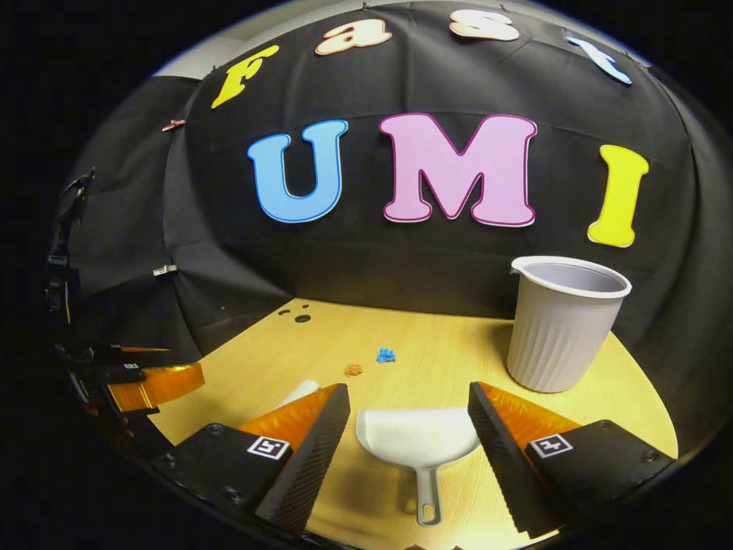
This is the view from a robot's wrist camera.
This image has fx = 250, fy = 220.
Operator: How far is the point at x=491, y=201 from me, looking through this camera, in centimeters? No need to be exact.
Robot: 49 cm.
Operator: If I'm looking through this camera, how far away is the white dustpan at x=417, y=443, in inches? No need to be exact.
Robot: 11 in.
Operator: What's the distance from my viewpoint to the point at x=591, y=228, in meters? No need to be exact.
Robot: 0.39 m.
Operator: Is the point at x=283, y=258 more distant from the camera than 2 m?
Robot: No.
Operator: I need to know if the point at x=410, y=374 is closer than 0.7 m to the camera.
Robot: Yes.
